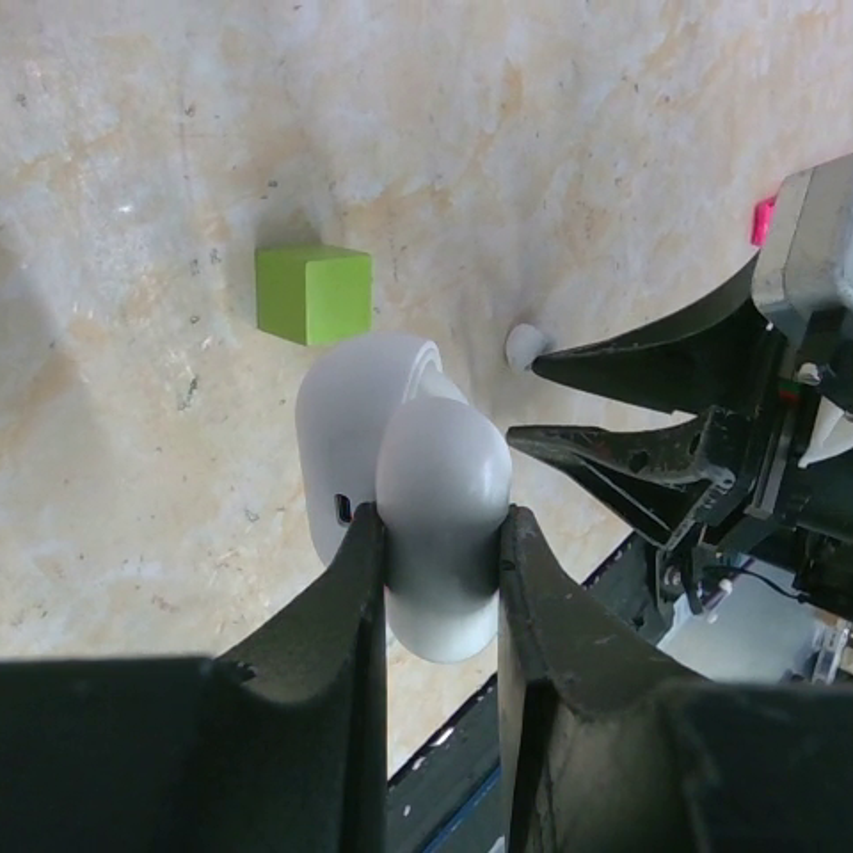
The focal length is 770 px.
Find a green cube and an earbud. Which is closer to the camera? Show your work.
Green cube: at (313, 292), depth ≈ 22.2 cm
Earbud: at (521, 342), depth ≈ 33.7 cm
Comparison: 22.2 < 33.7
Closer to the camera: green cube
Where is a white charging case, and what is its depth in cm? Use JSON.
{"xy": [406, 445], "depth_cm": 12.6}
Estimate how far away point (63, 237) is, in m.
0.191
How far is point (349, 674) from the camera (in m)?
0.076
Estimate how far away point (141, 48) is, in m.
0.192
